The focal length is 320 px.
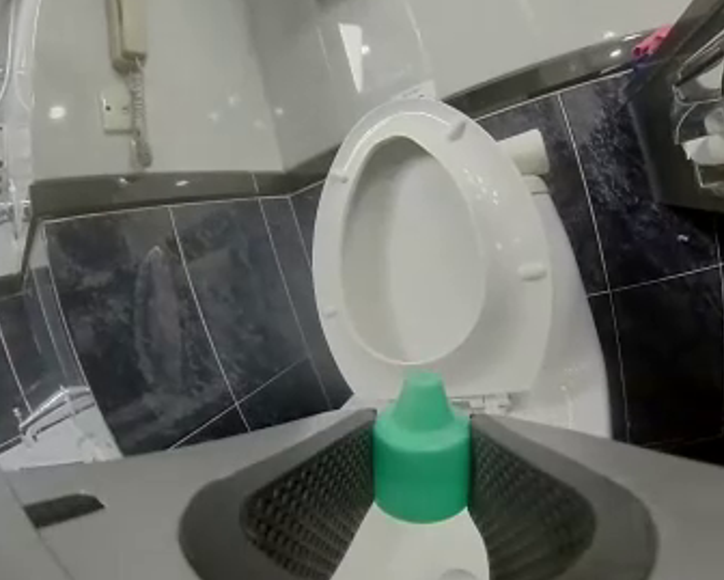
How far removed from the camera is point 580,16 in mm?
391

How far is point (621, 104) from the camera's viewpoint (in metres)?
0.41

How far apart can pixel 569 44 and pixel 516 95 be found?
5.88 inches

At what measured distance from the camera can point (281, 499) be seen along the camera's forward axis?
7.4 centimetres

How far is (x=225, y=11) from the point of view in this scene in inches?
27.84

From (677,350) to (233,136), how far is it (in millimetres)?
1097

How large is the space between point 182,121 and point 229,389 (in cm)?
56.0

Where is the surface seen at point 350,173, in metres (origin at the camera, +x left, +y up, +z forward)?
(0.022, 0.178, 0.486)

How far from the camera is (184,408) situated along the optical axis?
1.864 ft

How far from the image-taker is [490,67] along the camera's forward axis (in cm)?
51.5

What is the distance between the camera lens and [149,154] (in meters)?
0.54

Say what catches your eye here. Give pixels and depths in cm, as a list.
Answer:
- toilet (423, 249): 46.5 cm
- cap (423, 458): 9.9 cm

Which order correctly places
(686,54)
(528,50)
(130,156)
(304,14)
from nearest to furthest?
1. (686,54)
2. (528,50)
3. (130,156)
4. (304,14)

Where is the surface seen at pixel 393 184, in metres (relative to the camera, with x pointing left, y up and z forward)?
(-0.045, 0.159, 0.475)

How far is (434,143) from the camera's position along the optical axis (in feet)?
1.30

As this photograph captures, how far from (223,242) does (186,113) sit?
29.6cm

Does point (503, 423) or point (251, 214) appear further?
point (251, 214)

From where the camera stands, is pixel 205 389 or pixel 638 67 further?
pixel 205 389
